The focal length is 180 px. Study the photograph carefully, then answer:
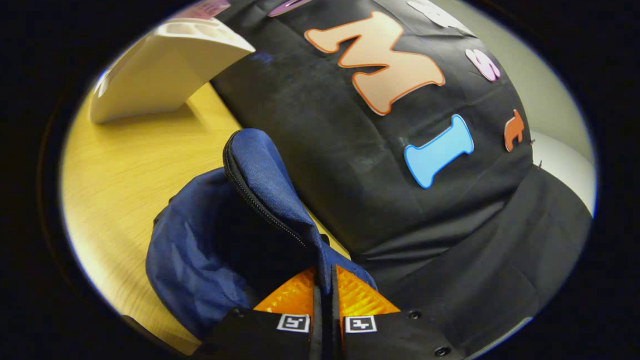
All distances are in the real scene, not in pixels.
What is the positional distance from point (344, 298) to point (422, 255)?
27.88 inches

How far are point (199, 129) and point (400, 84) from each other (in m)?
0.499

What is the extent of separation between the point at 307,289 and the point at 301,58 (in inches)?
21.41

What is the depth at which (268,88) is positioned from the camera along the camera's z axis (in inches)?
16.76

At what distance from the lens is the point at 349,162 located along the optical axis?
0.496 metres

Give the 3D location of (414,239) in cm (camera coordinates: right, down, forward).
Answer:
(35.1, 24.8, 57.0)

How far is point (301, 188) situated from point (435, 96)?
1.755ft

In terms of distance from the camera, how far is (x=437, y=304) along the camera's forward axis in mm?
441

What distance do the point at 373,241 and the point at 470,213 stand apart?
1.504 feet

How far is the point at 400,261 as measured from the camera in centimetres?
60.5

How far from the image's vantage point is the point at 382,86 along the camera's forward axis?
0.401m

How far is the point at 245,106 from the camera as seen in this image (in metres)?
0.453

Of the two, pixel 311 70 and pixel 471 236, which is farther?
pixel 471 236

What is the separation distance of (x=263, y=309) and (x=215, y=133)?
364mm

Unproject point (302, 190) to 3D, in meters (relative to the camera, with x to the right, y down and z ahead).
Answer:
(-0.054, 0.036, 0.541)

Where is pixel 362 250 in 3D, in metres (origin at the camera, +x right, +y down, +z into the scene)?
(0.156, 0.299, 0.607)

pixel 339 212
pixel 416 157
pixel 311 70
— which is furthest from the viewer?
pixel 339 212

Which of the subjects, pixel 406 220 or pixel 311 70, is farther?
pixel 406 220

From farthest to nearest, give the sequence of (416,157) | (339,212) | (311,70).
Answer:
(339,212) → (416,157) → (311,70)

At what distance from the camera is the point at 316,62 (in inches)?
15.20

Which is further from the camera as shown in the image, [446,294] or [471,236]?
[471,236]

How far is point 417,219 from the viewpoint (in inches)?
21.60

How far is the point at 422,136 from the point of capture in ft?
1.514
